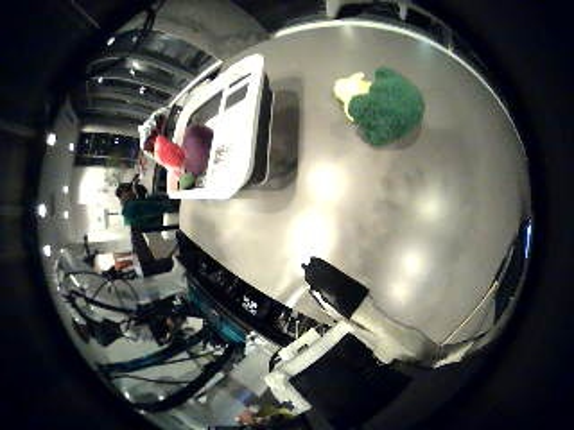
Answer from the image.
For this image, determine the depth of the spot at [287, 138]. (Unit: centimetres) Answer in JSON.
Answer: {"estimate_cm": 28.6}
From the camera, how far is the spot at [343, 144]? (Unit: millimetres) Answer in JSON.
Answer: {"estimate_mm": 232}
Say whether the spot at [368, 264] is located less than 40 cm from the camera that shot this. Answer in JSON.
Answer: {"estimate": true}
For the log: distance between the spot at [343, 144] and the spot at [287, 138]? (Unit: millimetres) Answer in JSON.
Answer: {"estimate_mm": 124}
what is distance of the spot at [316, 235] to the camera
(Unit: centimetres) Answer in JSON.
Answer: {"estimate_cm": 26.0}
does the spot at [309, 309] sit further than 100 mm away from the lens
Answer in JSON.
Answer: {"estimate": true}
